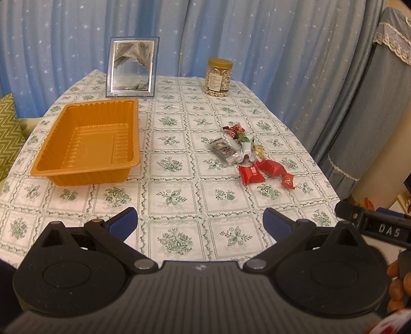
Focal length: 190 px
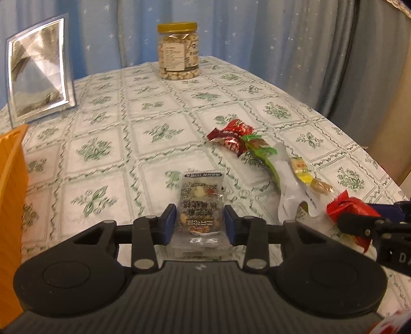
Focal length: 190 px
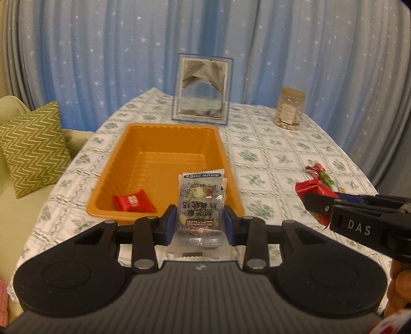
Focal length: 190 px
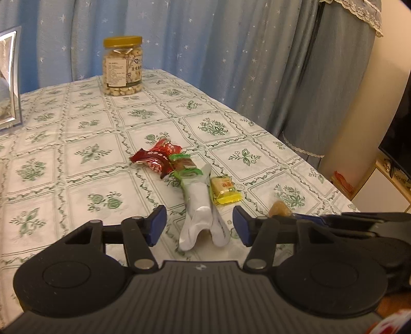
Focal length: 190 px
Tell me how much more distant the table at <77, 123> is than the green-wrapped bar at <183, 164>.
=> 6.1 centimetres
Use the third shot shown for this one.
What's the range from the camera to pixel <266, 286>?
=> 4.8 centimetres
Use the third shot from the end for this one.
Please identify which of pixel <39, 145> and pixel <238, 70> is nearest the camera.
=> Pixel <39, 145>
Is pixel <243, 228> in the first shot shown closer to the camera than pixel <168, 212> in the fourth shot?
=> No
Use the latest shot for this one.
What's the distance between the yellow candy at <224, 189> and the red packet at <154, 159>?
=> 9.1 centimetres
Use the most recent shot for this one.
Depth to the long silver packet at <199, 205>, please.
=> 14.8 centimetres
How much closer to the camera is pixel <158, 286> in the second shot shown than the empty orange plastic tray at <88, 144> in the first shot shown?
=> 36.5 centimetres
